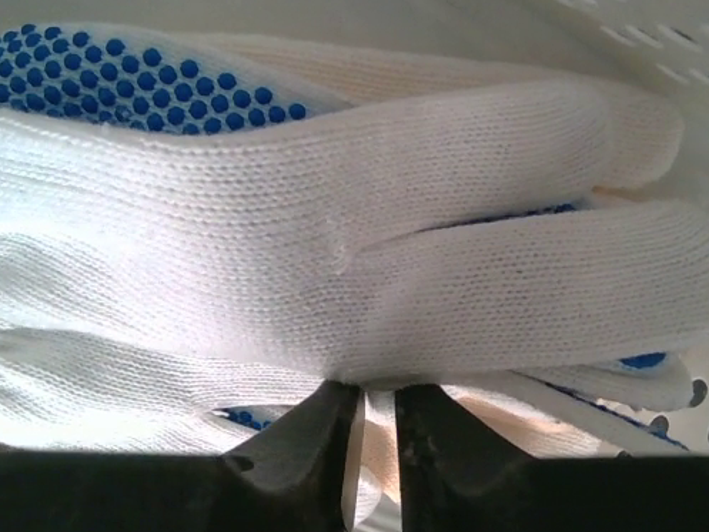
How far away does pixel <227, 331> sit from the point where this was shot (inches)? 4.3 inches
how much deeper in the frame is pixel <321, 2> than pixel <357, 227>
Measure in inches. 1.3 inches
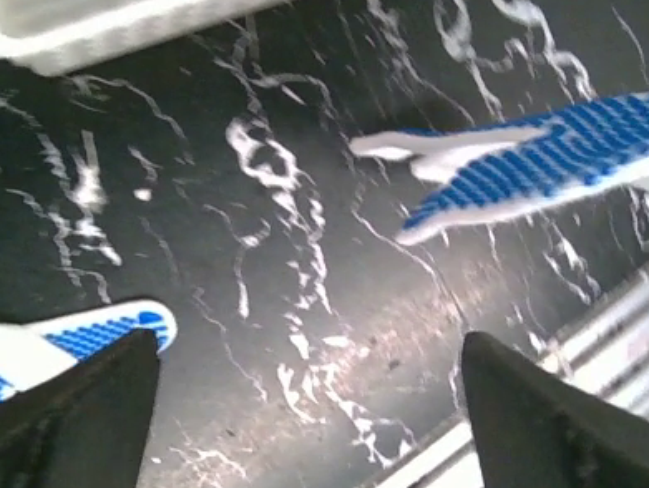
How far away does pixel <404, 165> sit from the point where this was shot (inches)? 14.0 inches
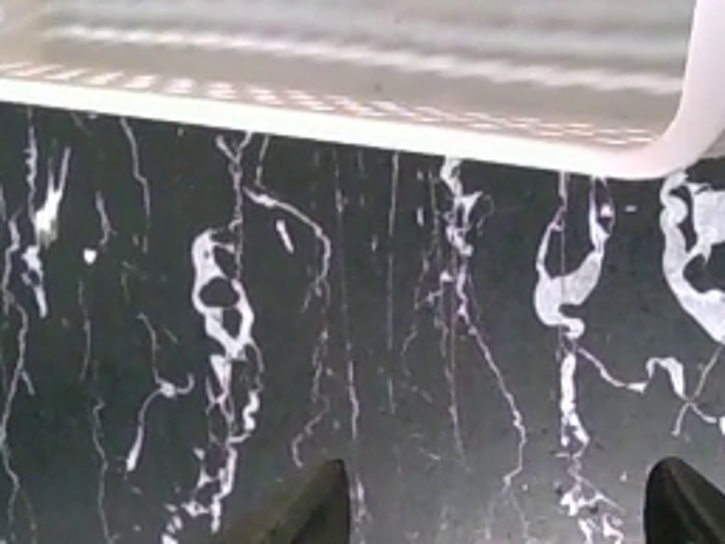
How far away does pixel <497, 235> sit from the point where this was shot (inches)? 12.5 inches
